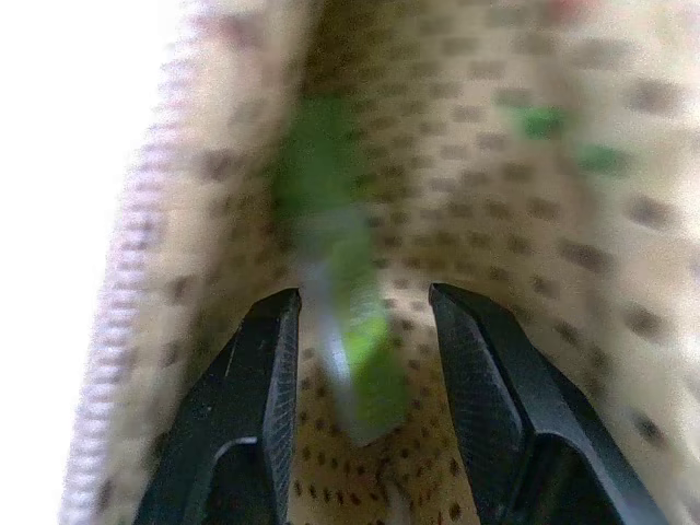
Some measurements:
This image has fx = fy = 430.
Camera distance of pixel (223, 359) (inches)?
~2.7 inches
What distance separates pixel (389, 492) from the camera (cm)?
~12.0 centimetres
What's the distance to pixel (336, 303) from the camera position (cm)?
~12.0 centimetres
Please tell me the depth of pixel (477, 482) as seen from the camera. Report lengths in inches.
~2.9 inches
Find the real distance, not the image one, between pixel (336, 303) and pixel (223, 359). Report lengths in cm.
~5.4 centimetres
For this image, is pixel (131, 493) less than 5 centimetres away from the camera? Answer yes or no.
No
